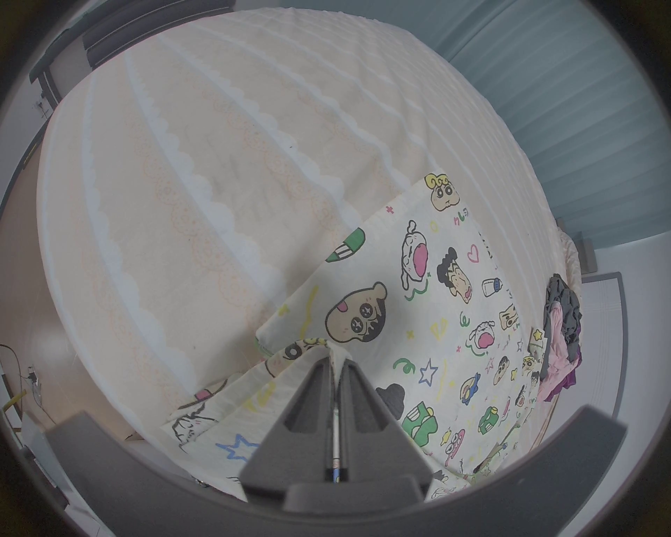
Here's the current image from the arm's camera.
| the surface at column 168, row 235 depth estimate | 9.0 cm |
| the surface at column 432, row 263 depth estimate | 15.6 cm |
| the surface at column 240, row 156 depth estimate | 11.4 cm |
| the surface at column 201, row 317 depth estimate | 9.0 cm |
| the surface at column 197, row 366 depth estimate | 8.3 cm |
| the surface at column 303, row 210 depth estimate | 12.3 cm |
